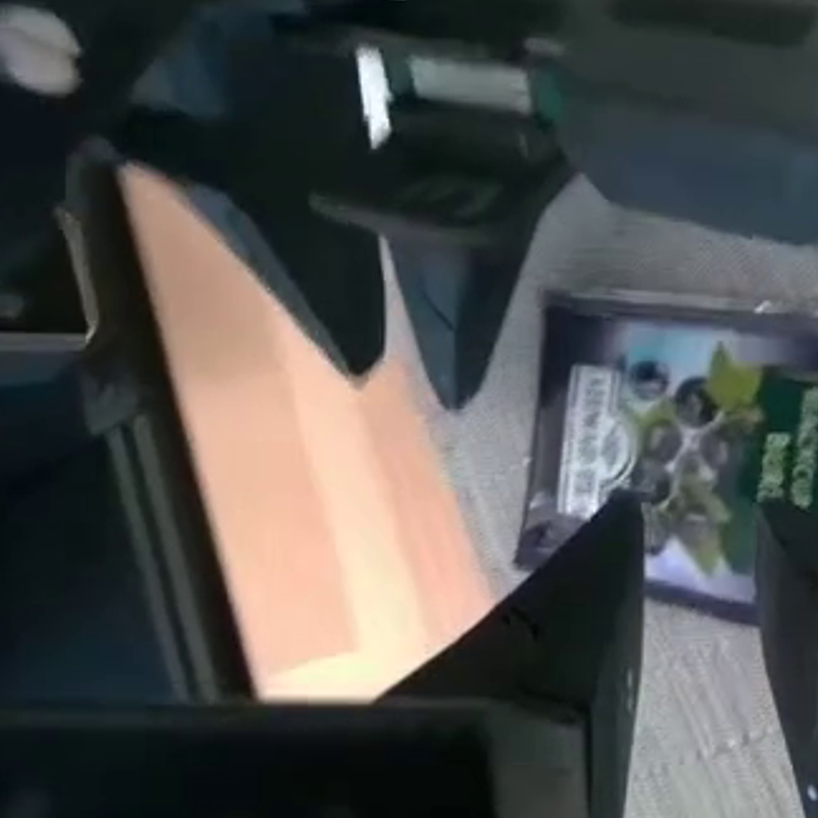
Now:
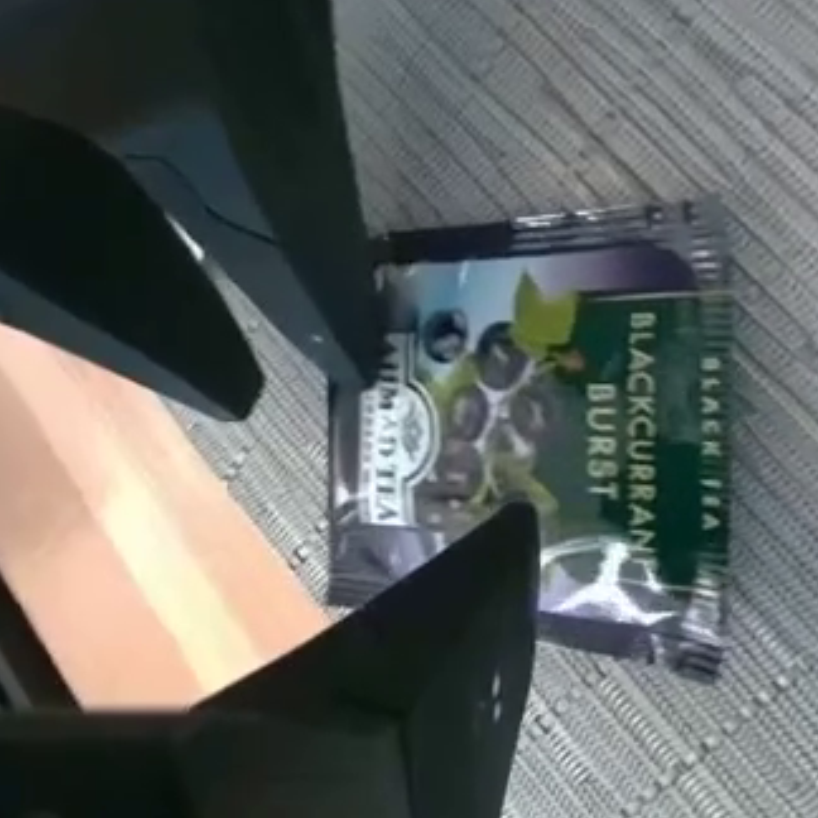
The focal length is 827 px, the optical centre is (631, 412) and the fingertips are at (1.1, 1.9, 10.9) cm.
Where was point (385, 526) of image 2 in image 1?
[575, 517]
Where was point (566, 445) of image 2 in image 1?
[743, 476]
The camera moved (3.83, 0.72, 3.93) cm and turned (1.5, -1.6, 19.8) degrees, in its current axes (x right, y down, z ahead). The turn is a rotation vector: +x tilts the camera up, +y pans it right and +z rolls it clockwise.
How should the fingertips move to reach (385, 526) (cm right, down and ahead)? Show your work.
Same point in image 1: (575, 517)
Lens distortion: small
Without the rotation = (575, 517) rotated by (-1.5, 1.6, -19.8) degrees = (640, 547)
Disparity in x = 640 - 385 = 255 px
Pixels from centre = 640 - 631 = 9 px
Depth = (focal length * move right - pixels from centre * move ahead) / disparity = (827 * 3.83 - 9 * 3.93) / 255 = (3167.41 - 35.37) / 255 = 3132.04 / 255 = 12.3 cm
Right of the camera = (x - centre x) * depth / focal length = (385 - 631) * 12.3 / 827 = -3.7 cm
Down from the camera = (y - centre y) * depth / focal length = (526 - 412) * 12.3 / 827 = 1.7 cm
Offset = (right, down, depth) - fingertips = (-3.7, 1.7, 12.3) - (1.1, 1.9, 10.9) = (-4.8, -0.2, 1.4) cm
Between the fingers? maybe
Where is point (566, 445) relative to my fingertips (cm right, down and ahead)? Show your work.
Same point in image 1: (743, 476)
Lens distortion: small
Without the rotation = (743, 476) rotated by (-1.5, 1.6, -19.8) degrees = (785, 452)
Disparity in x = 785 - 566 = 219 px
Pixels from centre = 785 - 631 = 154 px
Depth = (focal length * move right - pixels from centre * move ahead) / disparity = (827 * 3.83 - 154 * 3.93) / 219 = (3167.41 - 605.22) / 219 = 2562.19 / 219 = 11.7 cm
Right of the camera = (x - centre x) * depth / focal length = (566 - 631) * 11.7 / 827 = -0.9 cm
Down from the camera = (y - centre y) * depth / focal length = (445 - 412) * 11.7 / 827 = 0.5 cm
Offset = (right, down, depth) - fingertips = (-0.9, 0.5, 11.7) - (1.1, 1.9, 10.9) = (-2.0, -1.4, 0.8) cm
Between the fingers? maybe
